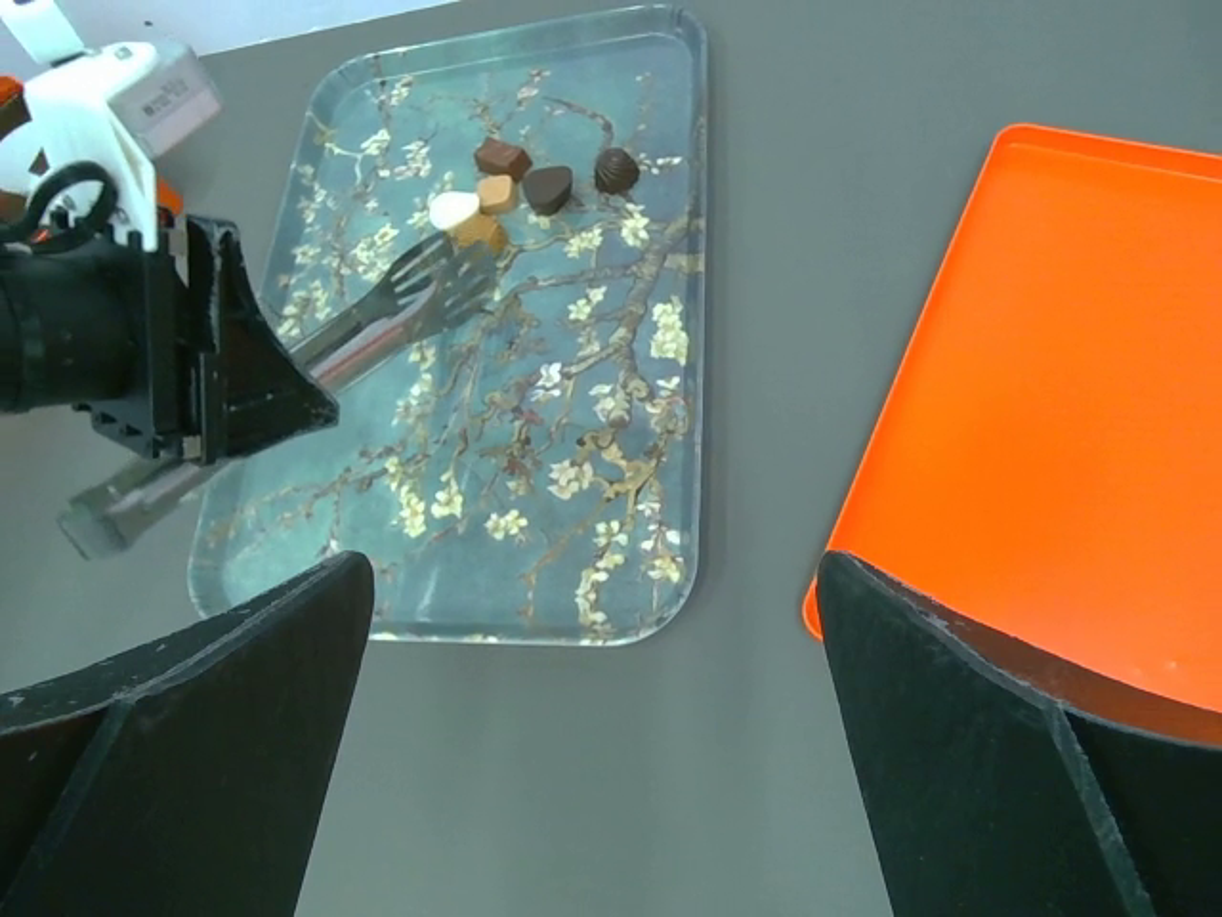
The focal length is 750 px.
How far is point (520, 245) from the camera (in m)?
0.490
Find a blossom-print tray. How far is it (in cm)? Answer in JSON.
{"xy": [510, 469], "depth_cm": 43.4}
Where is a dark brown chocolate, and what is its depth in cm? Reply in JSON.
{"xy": [499, 157], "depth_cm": 50.3}
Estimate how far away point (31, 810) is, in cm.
6.1
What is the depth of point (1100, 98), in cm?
43.4
